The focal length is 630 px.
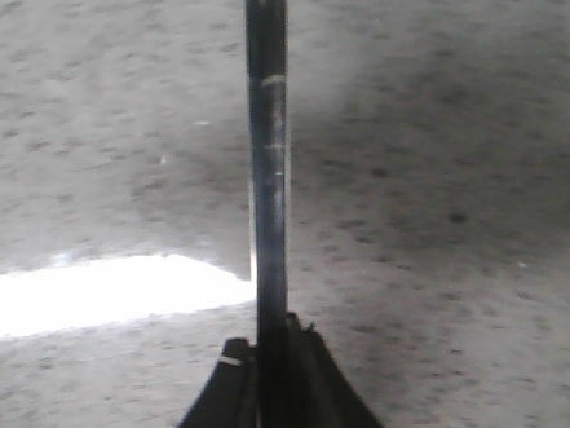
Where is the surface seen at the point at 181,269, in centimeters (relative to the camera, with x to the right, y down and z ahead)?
(-3.2, 1.7, 19.5)

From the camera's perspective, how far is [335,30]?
0.607 feet

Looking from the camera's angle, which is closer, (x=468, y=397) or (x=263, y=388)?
(x=263, y=388)

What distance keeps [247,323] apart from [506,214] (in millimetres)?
85

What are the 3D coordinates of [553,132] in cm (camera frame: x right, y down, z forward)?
(7.9, -2.4, 19.1)

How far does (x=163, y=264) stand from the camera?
0.195 metres

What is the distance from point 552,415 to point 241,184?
12.1cm

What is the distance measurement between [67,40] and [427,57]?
0.344 ft

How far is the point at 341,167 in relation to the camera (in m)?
0.191

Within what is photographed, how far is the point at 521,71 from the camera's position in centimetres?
18.8

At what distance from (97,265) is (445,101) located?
11.6 cm

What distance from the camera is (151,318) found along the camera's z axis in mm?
198

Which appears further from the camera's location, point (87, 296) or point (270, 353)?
point (87, 296)

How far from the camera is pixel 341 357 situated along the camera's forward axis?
201 mm

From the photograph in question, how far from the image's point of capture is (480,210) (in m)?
0.194

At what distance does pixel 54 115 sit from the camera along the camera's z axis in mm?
188

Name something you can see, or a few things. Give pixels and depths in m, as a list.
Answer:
- spoon [269,148]: 0.104 m
